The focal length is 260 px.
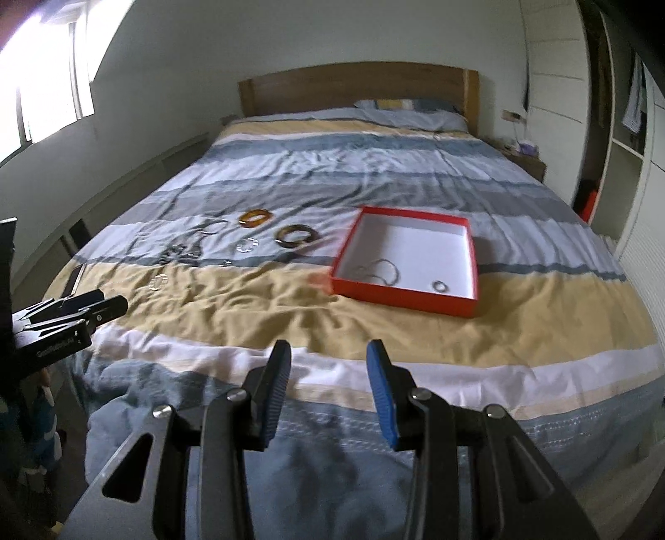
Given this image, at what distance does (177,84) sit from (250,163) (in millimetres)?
1460

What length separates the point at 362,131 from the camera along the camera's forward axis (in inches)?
49.44

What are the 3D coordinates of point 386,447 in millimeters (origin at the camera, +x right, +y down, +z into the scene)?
(55, 161, 201)

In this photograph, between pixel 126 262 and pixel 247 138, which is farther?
pixel 247 138

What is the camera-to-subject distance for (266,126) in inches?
54.99

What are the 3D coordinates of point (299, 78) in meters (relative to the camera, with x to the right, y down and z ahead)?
(-0.225, -1.519, 1.478)

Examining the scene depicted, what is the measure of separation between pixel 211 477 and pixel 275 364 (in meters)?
0.055

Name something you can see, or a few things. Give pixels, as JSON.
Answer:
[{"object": "window", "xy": [45, 91]}, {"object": "thin chain", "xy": [380, 270]}, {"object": "amber bangle", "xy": [254, 217]}, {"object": "dark brown bangle", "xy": [296, 235]}, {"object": "small ring", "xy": [439, 286]}]

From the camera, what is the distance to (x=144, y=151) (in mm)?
1279

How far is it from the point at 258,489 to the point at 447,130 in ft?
5.796

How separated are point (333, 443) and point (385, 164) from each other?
0.819 m

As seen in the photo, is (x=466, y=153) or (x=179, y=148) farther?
(x=179, y=148)

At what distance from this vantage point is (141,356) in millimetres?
304

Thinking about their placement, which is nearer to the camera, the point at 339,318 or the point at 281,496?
the point at 281,496

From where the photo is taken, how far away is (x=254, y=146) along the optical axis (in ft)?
4.028

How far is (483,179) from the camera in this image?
65.5cm

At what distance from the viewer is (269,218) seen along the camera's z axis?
0.549 meters

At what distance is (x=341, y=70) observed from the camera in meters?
1.400
